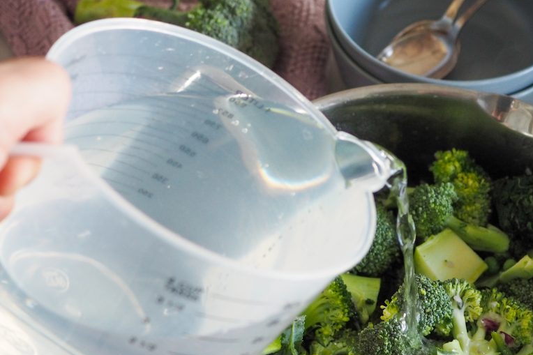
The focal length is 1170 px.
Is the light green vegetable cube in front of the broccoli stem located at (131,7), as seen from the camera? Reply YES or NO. YES
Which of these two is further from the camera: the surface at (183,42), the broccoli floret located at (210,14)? the broccoli floret located at (210,14)
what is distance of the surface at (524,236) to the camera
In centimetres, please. around 64.3 cm
